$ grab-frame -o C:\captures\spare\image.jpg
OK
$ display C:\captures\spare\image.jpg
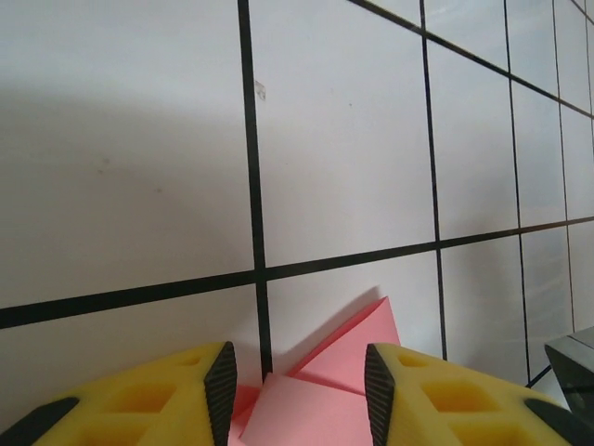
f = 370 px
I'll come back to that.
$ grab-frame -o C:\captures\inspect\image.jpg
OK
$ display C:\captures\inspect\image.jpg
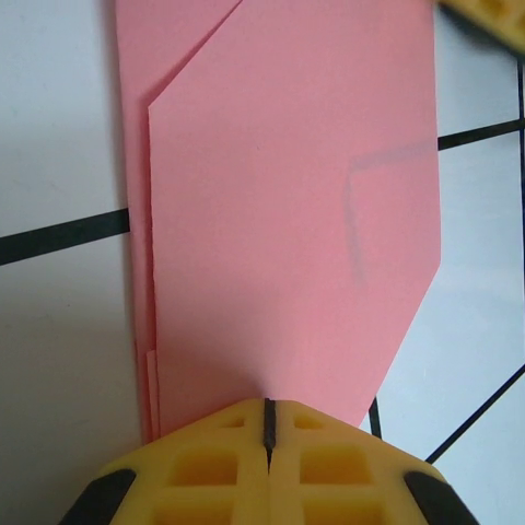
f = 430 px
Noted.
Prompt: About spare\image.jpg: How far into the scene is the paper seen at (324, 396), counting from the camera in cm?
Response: That's 11.9 centimetres.

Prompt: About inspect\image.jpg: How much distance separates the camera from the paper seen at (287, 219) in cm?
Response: The camera is 9.5 centimetres from the paper seen at (287, 219).

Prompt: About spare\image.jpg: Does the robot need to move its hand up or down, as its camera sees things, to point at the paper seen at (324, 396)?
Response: Direction: down.

